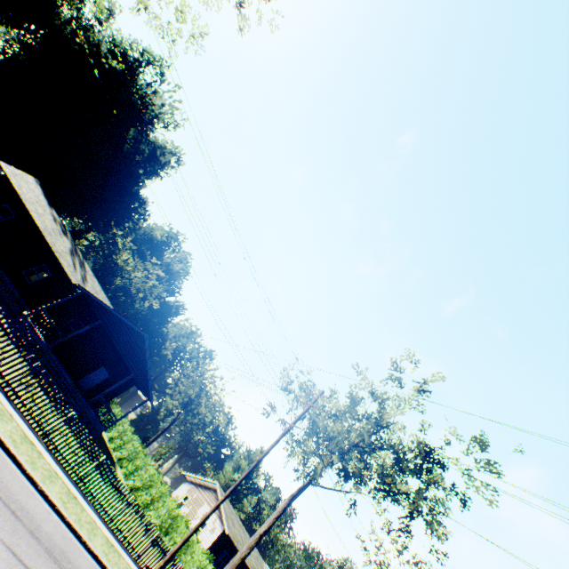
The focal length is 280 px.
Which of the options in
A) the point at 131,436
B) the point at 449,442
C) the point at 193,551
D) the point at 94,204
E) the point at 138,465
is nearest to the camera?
the point at 193,551

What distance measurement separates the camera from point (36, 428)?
11.5m

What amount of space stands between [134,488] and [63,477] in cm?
1698

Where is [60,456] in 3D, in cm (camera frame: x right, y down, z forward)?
(-906, 694, 1148)

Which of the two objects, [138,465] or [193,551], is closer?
[193,551]

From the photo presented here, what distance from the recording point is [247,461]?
7438 centimetres

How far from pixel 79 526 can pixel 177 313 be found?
7443cm

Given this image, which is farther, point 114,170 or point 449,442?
point 114,170

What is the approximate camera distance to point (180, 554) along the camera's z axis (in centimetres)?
1738

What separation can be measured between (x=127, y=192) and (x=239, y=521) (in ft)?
187

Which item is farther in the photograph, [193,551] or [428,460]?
[428,460]

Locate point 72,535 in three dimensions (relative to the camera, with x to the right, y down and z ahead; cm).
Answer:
(-650, 770, 872)

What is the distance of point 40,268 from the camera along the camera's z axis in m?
30.7

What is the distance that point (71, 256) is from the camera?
25.8m

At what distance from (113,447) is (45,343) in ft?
57.5

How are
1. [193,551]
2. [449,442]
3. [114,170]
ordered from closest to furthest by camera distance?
[193,551] < [449,442] < [114,170]

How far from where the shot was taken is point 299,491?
2180 cm

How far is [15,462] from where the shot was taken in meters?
8.06

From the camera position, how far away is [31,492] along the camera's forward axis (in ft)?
26.1

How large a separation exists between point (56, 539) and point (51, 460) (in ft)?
12.2

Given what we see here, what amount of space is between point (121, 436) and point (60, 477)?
83.3ft

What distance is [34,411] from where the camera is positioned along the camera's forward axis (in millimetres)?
11008

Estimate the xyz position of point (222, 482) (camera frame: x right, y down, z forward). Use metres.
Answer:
(-15.28, 48.93, 70.38)
